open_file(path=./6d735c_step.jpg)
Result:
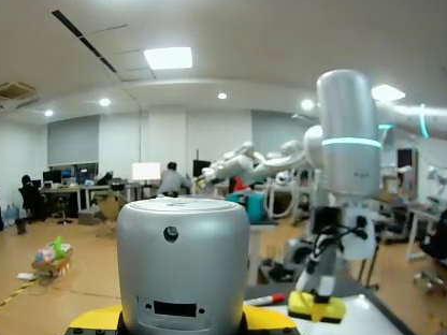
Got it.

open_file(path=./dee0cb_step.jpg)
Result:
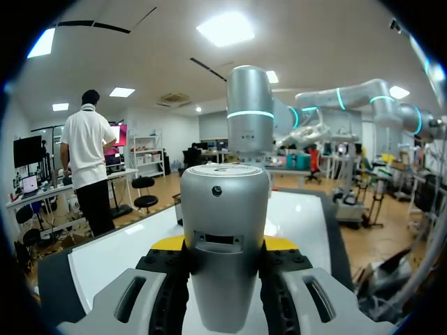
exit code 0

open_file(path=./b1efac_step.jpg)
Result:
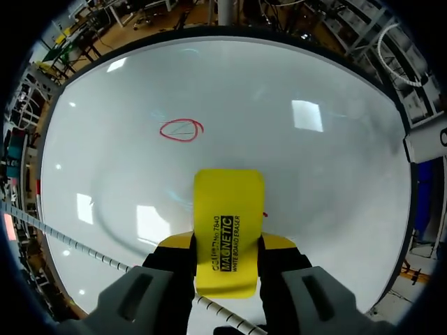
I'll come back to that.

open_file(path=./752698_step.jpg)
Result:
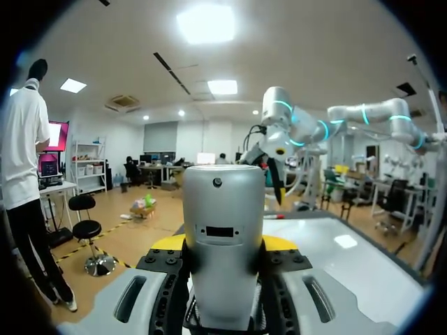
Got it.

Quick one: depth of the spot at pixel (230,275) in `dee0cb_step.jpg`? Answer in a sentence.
Looking through the camera, the spot at pixel (230,275) in `dee0cb_step.jpg` is about 7 cm away.
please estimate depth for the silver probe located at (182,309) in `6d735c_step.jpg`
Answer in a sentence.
From the lens, the silver probe located at (182,309) in `6d735c_step.jpg` is about 6 cm away.
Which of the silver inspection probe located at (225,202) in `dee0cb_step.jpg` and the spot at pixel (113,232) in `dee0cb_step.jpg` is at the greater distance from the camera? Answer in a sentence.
In terms of distance to the camera, between the silver inspection probe located at (225,202) in `dee0cb_step.jpg` and the spot at pixel (113,232) in `dee0cb_step.jpg` the larger belongs to the spot at pixel (113,232) in `dee0cb_step.jpg`.
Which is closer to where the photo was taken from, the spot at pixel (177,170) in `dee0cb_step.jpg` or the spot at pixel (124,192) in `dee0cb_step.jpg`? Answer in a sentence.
The nearer to the camera, of the spot at pixel (177,170) in `dee0cb_step.jpg` and the spot at pixel (124,192) in `dee0cb_step.jpg`, is the spot at pixel (124,192) in `dee0cb_step.jpg`.
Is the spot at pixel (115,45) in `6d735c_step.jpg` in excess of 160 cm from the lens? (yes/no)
Yes
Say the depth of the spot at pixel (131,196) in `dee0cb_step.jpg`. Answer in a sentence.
The distance between the camera and the spot at pixel (131,196) in `dee0cb_step.jpg` comes out to 295 cm.
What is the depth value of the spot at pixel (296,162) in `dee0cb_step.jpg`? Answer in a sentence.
The spot at pixel (296,162) in `dee0cb_step.jpg` lies at roughly 157 cm from the camera.
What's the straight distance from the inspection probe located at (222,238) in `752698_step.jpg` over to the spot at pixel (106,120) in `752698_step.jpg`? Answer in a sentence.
The straight-line distance between the inspection probe located at (222,238) in `752698_step.jpg` and the spot at pixel (106,120) in `752698_step.jpg` is 544 cm.
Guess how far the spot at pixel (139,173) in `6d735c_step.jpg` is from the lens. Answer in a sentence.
The camera sees the spot at pixel (139,173) in `6d735c_step.jpg` at a depth of 439 cm.
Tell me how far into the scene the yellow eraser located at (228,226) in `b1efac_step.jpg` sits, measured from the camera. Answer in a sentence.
From the lens, the yellow eraser located at (228,226) in `b1efac_step.jpg` is about 9 cm away.
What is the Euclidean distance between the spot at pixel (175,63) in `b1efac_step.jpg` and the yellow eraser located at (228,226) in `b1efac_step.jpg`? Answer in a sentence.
From the spot at pixel (175,63) in `b1efac_step.jpg` to the yellow eraser located at (228,226) in `b1efac_step.jpg` it is 19 cm.
